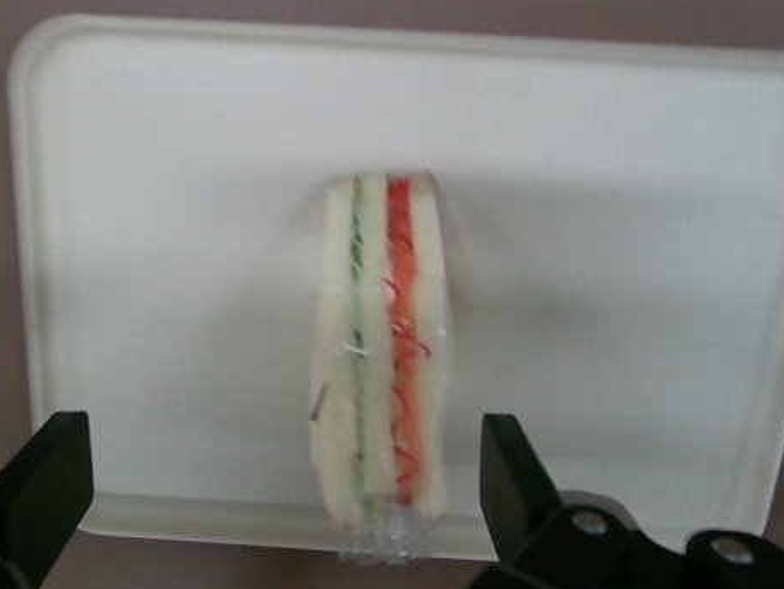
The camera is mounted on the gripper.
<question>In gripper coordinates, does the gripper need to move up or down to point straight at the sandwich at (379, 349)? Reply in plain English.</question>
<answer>To aim directly at the sandwich at (379, 349), the end effector must shift, in its own frame, down.</answer>
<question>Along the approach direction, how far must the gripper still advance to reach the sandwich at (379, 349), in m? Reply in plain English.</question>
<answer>To be level with the sandwich at (379, 349), the gripper must still advance 0.106 metres.</answer>
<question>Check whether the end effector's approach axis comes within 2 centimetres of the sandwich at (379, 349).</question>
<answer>no</answer>
